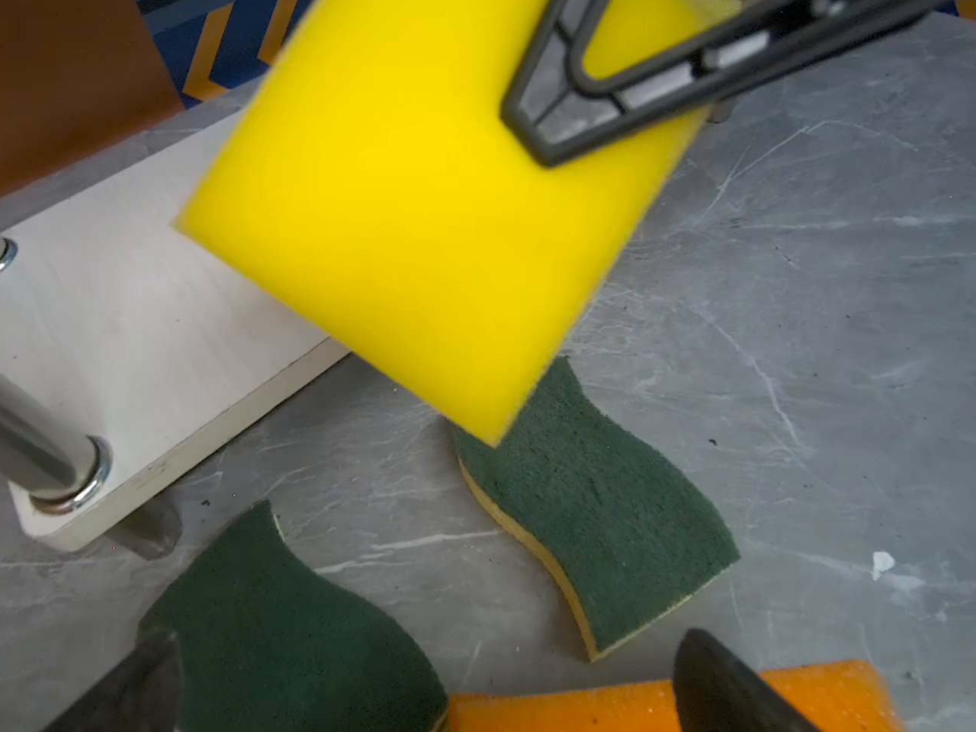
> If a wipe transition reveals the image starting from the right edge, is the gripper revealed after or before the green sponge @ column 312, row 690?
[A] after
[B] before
B
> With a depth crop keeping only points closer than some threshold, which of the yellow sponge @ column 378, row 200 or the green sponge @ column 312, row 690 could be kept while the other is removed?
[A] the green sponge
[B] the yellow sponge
B
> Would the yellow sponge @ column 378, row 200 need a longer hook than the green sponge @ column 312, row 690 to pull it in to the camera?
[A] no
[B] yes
A
